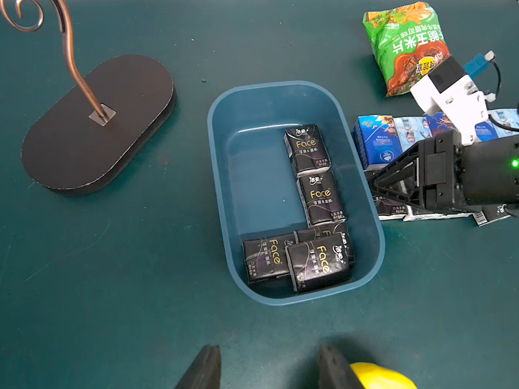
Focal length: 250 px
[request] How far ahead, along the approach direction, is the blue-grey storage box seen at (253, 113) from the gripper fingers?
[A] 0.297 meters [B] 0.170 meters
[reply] A
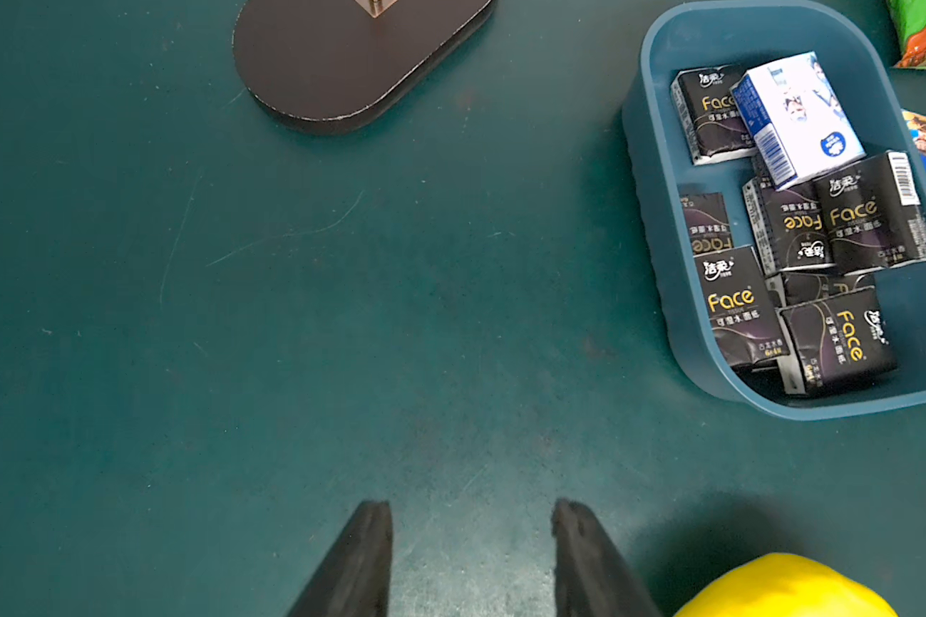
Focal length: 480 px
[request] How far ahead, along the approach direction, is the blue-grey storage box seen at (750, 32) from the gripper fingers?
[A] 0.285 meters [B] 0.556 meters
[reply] A
